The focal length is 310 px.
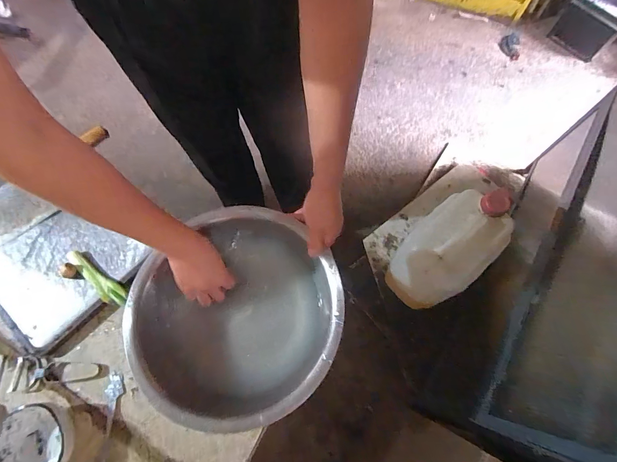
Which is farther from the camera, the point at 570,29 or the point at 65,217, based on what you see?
the point at 570,29

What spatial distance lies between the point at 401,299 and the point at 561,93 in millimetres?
1197

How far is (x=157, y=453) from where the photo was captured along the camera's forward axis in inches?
19.12

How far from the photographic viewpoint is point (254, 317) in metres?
0.538

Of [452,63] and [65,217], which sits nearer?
[65,217]

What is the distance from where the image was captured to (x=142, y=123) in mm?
1241

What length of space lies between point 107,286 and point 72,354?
12.5 cm

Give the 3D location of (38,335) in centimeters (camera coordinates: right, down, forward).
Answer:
(-45.9, 17.8, 53.4)

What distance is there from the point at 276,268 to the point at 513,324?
56.0 cm

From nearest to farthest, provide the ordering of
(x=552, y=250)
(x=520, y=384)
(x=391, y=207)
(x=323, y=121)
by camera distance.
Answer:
(x=323, y=121)
(x=520, y=384)
(x=552, y=250)
(x=391, y=207)

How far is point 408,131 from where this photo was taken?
1.341 meters

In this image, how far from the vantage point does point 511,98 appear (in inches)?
55.59

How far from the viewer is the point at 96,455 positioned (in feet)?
1.567

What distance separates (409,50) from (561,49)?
2.207ft

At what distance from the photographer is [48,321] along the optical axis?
21.45 inches

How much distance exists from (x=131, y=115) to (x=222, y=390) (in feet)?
3.884

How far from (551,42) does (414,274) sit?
1.453 metres

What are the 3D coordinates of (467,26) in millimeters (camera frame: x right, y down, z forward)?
(763, -982, 1506)

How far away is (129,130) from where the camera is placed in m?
1.238

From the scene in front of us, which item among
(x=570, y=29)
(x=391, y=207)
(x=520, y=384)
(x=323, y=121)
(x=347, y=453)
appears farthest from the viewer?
(x=570, y=29)

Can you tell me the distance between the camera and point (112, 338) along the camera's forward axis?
1.803 ft

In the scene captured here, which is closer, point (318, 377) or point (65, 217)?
point (318, 377)

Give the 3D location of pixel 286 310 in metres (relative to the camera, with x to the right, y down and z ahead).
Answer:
(-0.037, 0.136, 0.536)
